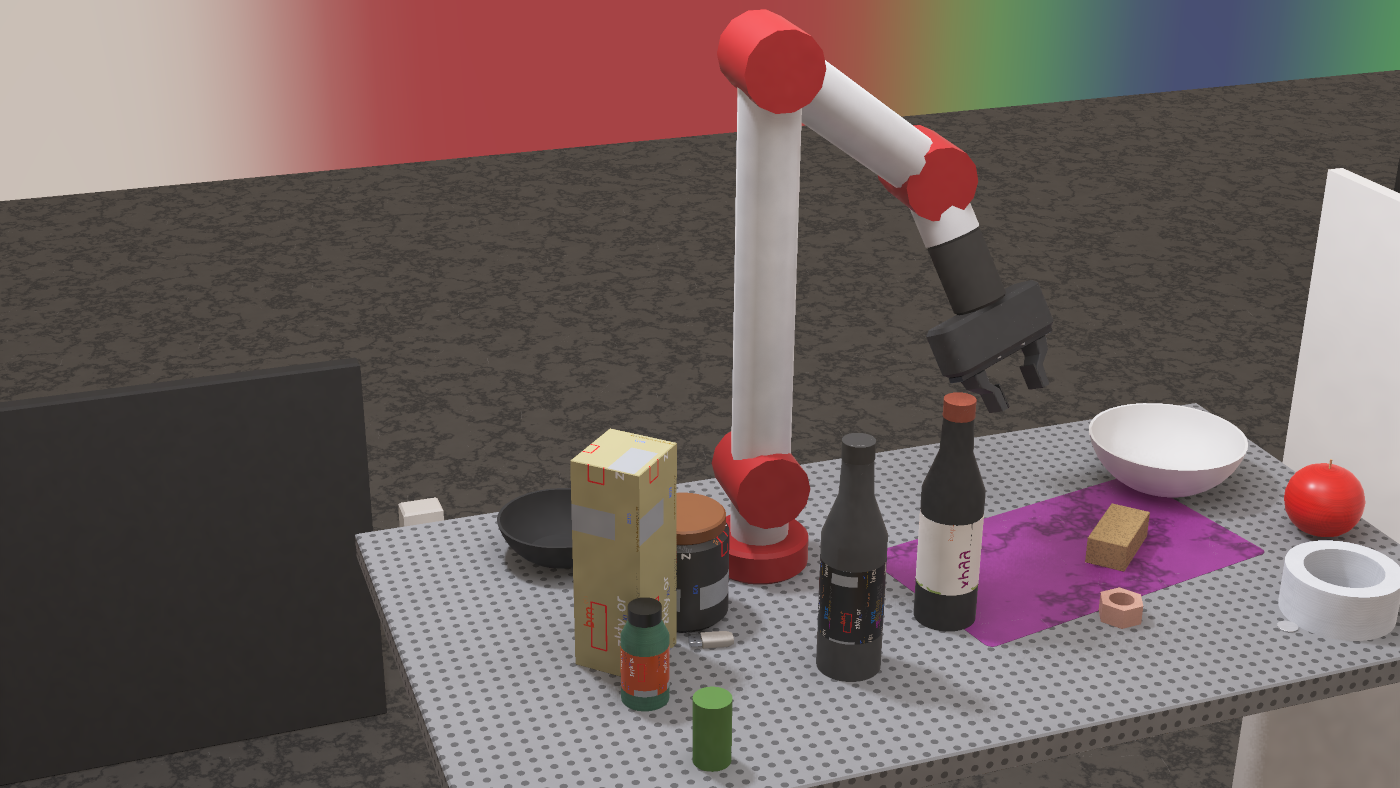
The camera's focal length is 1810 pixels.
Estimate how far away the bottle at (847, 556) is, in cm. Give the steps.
Actual size ≈ 5.9 cm
Edge pixels: (820, 555), (886, 559)
Size in the image = √((886 − 820)² + (559 − 555)²) = 66 px
Depth = focal length × actual size ÷ size in the image = 1810 × 5.9 ÷ 66 = 161.8 cm
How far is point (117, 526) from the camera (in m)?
2.885
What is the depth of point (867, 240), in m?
5.487
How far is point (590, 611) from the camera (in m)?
1.645
